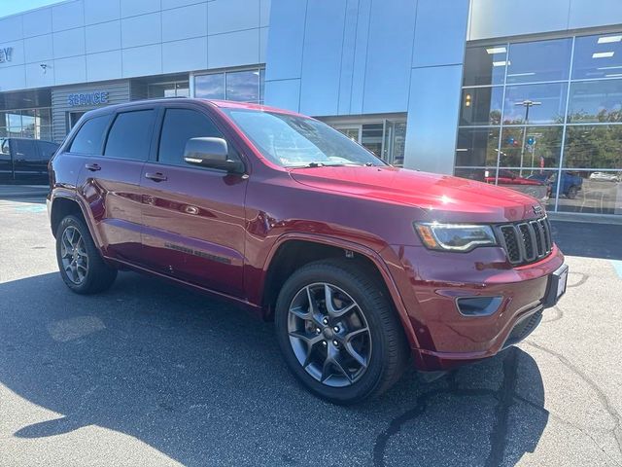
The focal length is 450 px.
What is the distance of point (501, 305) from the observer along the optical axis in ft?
7.73

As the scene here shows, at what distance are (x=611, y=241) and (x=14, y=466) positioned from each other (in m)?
9.99

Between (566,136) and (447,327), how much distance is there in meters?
13.0

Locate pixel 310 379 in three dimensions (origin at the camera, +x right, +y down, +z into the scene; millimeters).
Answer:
(-3, 930, 2879)

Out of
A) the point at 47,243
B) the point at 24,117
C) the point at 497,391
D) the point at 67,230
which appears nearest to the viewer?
the point at 497,391

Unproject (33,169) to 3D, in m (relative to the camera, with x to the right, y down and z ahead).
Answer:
(-10.20, -2.34, 16.64)

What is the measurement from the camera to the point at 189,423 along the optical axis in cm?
258

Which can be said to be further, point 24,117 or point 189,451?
point 24,117

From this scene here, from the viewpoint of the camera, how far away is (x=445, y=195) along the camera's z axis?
8.75 ft

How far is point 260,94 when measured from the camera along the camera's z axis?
17.3 m

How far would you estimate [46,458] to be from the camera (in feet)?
7.39

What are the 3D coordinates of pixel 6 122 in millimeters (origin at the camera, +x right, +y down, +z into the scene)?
(-20283, -7408, 30141)

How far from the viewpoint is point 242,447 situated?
2.39 metres

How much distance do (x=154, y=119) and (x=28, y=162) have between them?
15350mm

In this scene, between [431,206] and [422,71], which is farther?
[422,71]

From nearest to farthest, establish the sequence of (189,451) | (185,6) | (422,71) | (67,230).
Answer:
(189,451) < (67,230) < (422,71) < (185,6)

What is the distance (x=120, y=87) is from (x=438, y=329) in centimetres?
2235

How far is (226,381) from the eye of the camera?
3.04 metres

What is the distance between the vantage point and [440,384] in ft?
10.1

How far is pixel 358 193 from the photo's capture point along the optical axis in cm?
265

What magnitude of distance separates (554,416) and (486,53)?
1330 cm

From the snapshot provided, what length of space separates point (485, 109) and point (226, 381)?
13.4 m

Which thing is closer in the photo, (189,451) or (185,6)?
(189,451)
